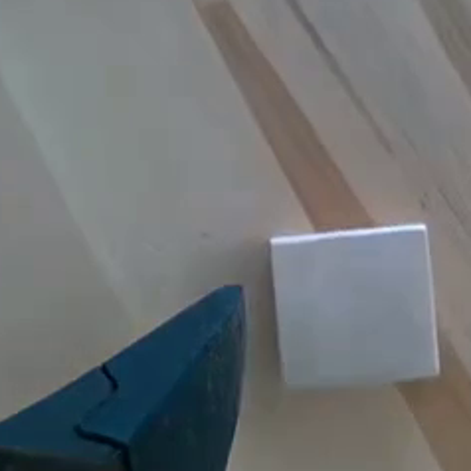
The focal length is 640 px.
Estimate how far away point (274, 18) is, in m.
0.141
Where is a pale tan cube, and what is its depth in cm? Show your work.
Location: (355, 305)
Endpoints: (275, 315), (434, 301)
Size in pixels = √((434 − 275)² + (315 − 301)²) = 160 px
Real size ≈ 3.3 cm
Distance = focal length × real size / size in pixels = 640 × 3.3 / 160 = 13.2 cm
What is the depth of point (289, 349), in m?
0.132
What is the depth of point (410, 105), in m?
0.141
